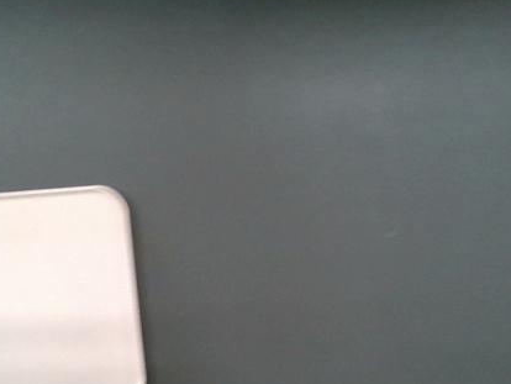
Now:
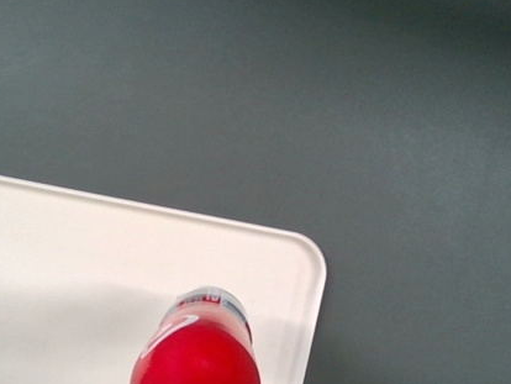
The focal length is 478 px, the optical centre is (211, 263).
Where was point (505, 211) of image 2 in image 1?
[252, 126]
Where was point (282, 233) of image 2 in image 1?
[92, 189]
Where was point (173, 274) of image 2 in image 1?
[26, 239]
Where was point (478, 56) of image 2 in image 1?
[196, 14]
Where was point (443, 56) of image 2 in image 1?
[171, 22]
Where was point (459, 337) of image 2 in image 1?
[247, 229]
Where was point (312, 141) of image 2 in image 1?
[94, 114]
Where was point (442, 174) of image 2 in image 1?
[197, 111]
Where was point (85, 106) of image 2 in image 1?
out of view
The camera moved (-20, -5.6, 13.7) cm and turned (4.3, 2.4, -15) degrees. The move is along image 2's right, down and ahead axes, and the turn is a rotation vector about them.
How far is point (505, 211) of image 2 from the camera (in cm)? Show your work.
Match in image 1: (252, 126)
Lens distortion: small
Corrected for the turn = (252, 126) rotated by (-4.3, -2.4, 15) degrees = (260, 176)
Disparity in x = 260 - 505 = -245 px
Pixels from centre = 260 - 211 = 49 px
Depth = (focal length × move right - pixels from centre × move ahead) / disparity = (478 × (-20) - 49 × 13.7) / (-245) = (-9560 - 671.3) / (-245) = -10231.3 / (-245) = 41.8 cm
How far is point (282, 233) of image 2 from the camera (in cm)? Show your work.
Match in image 1: (92, 189)
Lens distortion: small
Corrected for the turn = (92, 189) rotated by (-4.3, -2.4, 15) degrees = (91, 194)
Disparity in x = 91 - 282 = -191 px
Pixels from centre = 91 - 211 = -120 px
Depth = (focal length × move right - pixels from centre × move ahead) / disparity = (478 × (-20) - (-120) × 13.7) / (-191) = (-9560 - (-1644)) / (-191) = -7916 / (-191) = 41.4 cm
